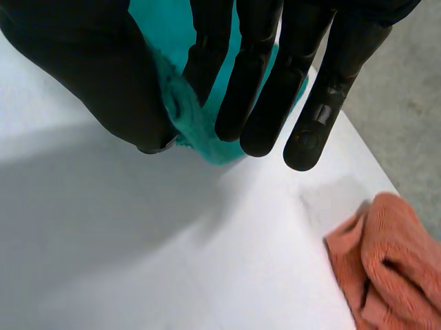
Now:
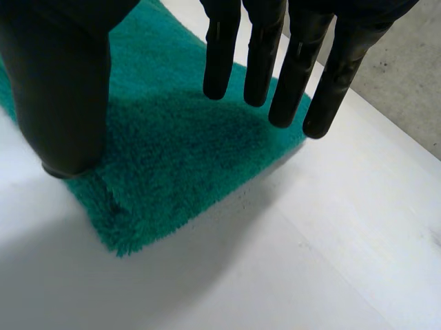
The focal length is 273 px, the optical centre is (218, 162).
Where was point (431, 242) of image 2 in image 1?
[295, 196]
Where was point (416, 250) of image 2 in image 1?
[270, 197]
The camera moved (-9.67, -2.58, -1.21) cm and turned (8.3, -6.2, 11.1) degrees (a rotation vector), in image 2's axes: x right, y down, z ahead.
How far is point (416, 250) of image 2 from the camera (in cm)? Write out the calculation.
In image 1: (270, 197)
Lens distortion: small
Without the rotation = (270, 197) rotated by (-8.3, 6.2, -11.1) degrees = (313, 225)
Parallax in x = 313 - 416 = -103 px
Pixels from centre = 313 - 218 = 95 px
Depth = (focal length * move right - pixels from centre * move ahead) / parallax = (273 * (-9.67) - 95 * (-1.21)) / (-103) = (-2639.91 - (-114.95)) / (-103) = -2524.96 / (-103) = 24.5 cm
